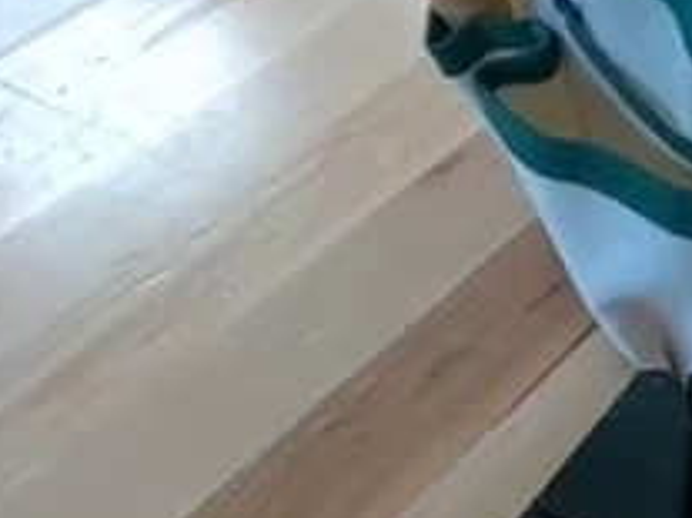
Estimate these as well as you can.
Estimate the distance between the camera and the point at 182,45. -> 0.445 meters.
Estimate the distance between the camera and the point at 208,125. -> 0.410 meters.
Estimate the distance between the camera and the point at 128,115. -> 0.423 meters.
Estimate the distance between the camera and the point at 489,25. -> 0.222 meters.
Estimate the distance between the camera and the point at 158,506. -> 0.310 meters.
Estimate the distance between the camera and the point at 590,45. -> 0.206 meters.
